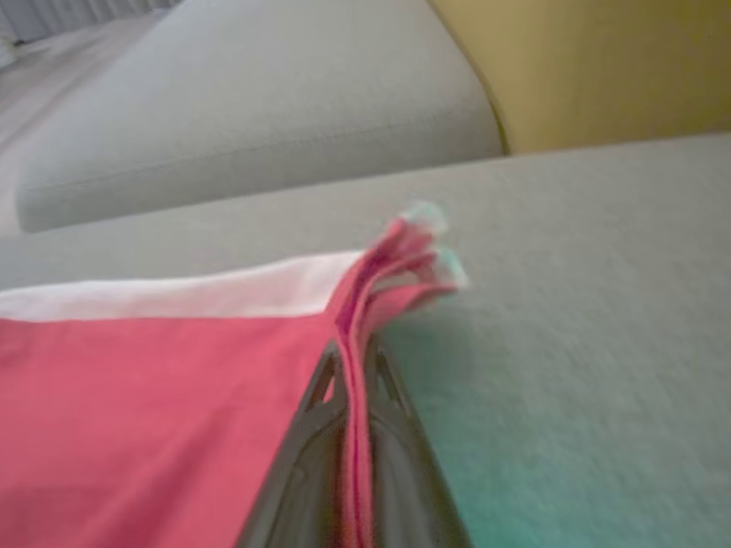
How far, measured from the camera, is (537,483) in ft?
0.373

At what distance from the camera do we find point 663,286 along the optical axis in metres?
0.164

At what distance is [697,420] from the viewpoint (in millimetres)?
122

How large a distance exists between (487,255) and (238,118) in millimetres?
339

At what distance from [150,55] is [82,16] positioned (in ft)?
11.182

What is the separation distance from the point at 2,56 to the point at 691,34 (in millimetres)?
3622

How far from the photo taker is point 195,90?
47.7 centimetres

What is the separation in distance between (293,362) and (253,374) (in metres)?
0.014

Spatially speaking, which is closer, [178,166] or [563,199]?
[563,199]

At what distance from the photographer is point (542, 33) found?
36.8cm

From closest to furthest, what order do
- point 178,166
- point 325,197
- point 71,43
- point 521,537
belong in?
point 521,537 < point 325,197 < point 178,166 < point 71,43

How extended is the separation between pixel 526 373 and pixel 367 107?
348 mm

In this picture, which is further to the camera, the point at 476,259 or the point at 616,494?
the point at 476,259

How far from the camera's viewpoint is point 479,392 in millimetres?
137

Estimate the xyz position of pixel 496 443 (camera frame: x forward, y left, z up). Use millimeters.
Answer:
(123, -40, -52)

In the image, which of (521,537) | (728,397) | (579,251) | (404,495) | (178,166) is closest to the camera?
(404,495)

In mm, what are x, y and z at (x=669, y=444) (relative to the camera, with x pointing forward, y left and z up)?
(118, -89, -50)

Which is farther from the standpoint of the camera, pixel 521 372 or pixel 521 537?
pixel 521 372

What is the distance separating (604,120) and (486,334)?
298 millimetres

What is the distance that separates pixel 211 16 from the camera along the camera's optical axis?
72.3cm

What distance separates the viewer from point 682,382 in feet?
0.432

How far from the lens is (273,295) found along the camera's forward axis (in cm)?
16.2

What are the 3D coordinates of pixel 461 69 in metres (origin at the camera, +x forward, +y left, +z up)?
(0.480, -0.105, 0.223)
